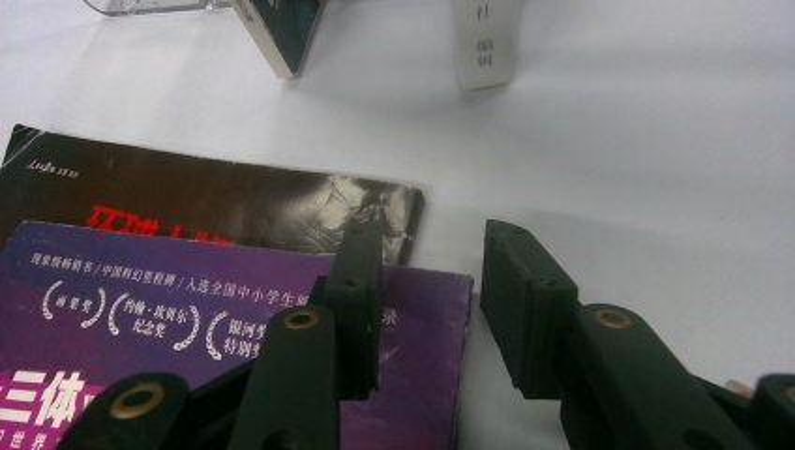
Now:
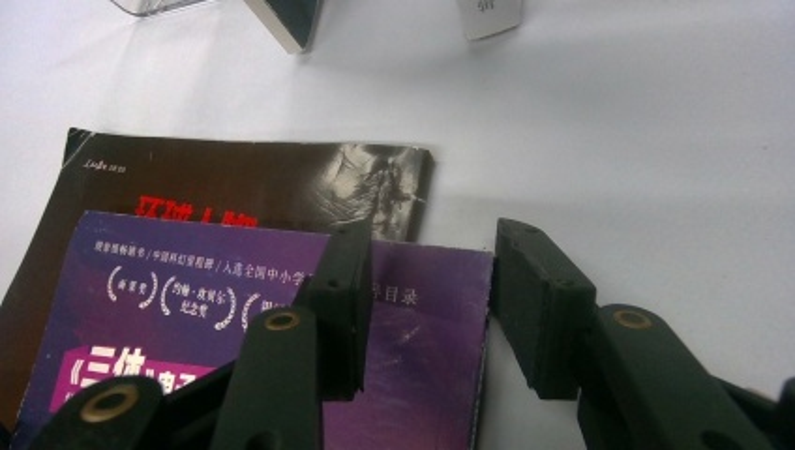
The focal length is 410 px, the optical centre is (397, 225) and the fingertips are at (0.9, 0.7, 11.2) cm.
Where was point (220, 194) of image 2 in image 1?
[191, 212]
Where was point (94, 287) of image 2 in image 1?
[26, 304]
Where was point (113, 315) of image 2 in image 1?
[47, 336]
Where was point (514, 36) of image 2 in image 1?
[505, 91]
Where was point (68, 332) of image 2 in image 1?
out of view
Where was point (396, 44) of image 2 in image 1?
[389, 82]
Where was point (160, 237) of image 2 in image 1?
[113, 250]
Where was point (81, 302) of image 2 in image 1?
[7, 321]
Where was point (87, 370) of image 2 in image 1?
[6, 398]
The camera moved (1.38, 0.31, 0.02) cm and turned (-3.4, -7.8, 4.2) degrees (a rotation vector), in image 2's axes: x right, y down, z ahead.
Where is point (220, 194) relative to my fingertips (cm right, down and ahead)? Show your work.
Match in image 1: (191, 212)
Lens distortion: small
Corrected for the turn = (191, 212) rotated by (3.4, 7.8, -4.2) degrees = (255, 201)
Shift in x = 255 − 220 = 35 px
Pixels from centre = 255 − 397 = -142 px
Depth = (focal length × move right − pixels from centre × move ahead) / shift = (410 × 1.38 − (-142) × 0.02) / 35 = (565.8 − (-2.84)) / 35 = 568.64 / 35 = 16.2 cm
Right of the camera = (x − centre x) × depth / focal length = (220 − 397) × 16.2 / 410 = -7.0 cm
Down from the camera = (y − centre y) × depth / focal length = (194 − 225) × 16.2 / 410 = -1.2 cm
From the fingertips = (right, down, depth) − fingertips = (-7.0, -1.2, 16.2) − (0.9, 0.7, 11.2) = (-7.9, -1.9, 5.0) cm
Is that point where the fingertips would close? no
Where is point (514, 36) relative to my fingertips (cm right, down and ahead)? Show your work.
Match in image 1: (505, 91)
Lens distortion: small
Corrected for the turn = (505, 91) rotated by (3.4, 7.8, -4.2) degrees = (559, 46)
Shift in x = 559 − 514 = 45 px
Pixels from centre = 559 − 397 = 162 px
Depth = (focal length × move right − pixels from centre × move ahead) / shift = (410 × 1.38 − 162 × 0.02) / 45 = (565.8 − 3.24) / 45 = 562.56 / 45 = 12.5 cm
Right of the camera = (x − centre x) × depth / focal length = (514 − 397) × 12.5 / 410 = 3.6 cm
Down from the camera = (y − centre y) × depth / focal length = (36 − 225) × 12.5 / 410 = -5.8 cm
From the fingertips = (right, down, depth) − fingertips = (3.6, -5.8, 12.5) − (0.9, 0.7, 11.2) = (2.7, -6.5, 1.3) cm
Is that point where the fingertips would close? no
